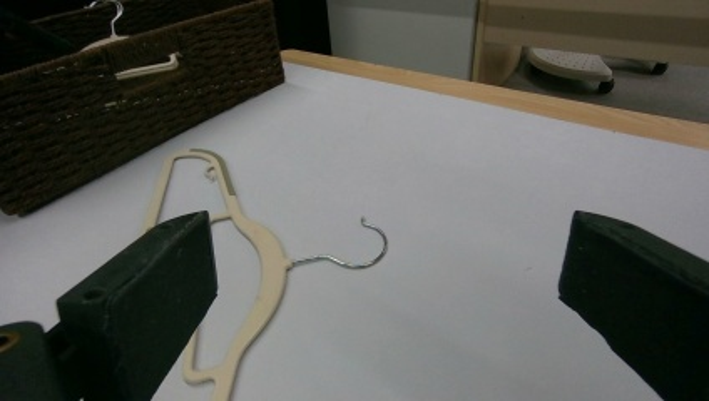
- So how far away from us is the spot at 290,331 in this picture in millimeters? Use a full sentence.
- The spot at 290,331 lies at roughly 241 millimetres from the camera.
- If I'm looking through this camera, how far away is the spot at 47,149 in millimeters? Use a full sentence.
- The range from the camera to the spot at 47,149 is 360 millimetres.
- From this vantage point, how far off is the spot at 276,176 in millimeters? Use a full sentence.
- The depth at the spot at 276,176 is 376 millimetres.
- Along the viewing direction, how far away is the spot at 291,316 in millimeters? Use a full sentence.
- The depth at the spot at 291,316 is 250 millimetres.
